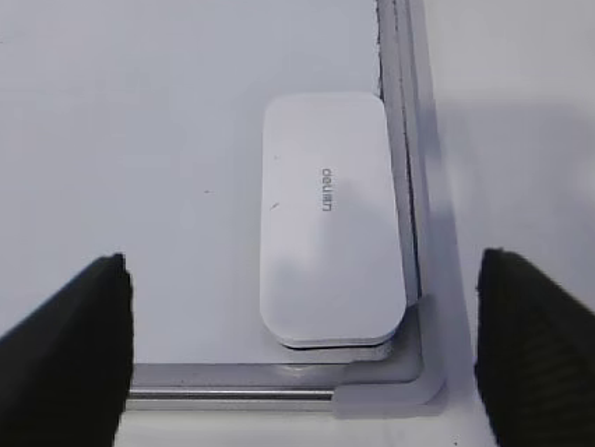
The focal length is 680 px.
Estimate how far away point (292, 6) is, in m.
0.432
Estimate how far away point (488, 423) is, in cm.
28.6
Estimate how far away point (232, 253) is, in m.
0.332
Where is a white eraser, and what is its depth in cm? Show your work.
Pixel: (331, 217)
Endpoints: (261, 221), (397, 221)
Apparent size = 397 − 261 = 136 px
Real size ≈ 6.2 cm
Depth = focal length × real size ÷ apparent size = 680 × 6.2 ÷ 136 = 31.0 cm
